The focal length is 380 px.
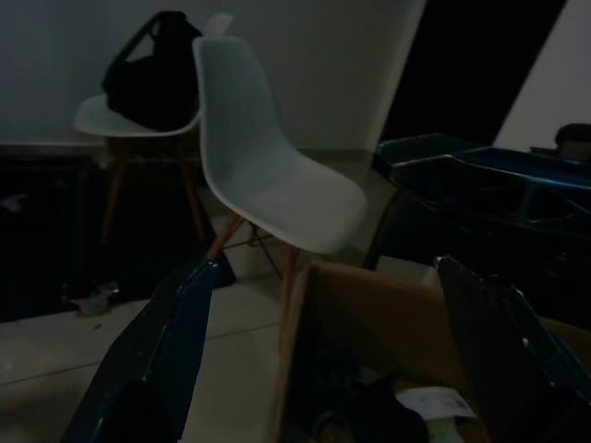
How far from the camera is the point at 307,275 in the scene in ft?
1.658

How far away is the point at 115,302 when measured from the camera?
1.060 meters

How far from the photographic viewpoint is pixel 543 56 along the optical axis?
0.611 metres

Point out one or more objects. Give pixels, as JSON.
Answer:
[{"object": "box", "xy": [370, 322]}]

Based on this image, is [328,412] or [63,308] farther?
[63,308]

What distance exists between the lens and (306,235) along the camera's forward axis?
88.7 centimetres

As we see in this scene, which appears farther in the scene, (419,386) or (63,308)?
(63,308)

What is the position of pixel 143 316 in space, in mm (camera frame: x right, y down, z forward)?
(-35, 22, 82)

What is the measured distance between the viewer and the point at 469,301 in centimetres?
9.2

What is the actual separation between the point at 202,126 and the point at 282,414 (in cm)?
69.8

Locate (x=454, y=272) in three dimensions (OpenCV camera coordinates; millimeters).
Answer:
(42, 15, 104)

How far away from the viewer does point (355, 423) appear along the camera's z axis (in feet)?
1.593

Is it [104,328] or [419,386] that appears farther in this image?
[104,328]

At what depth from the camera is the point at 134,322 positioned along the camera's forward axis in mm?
82

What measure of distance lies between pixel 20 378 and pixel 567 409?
3.591ft

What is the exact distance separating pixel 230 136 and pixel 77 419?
3.169 ft

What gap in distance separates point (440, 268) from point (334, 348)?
0.471 metres

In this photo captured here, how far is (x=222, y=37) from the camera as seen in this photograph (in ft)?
3.156
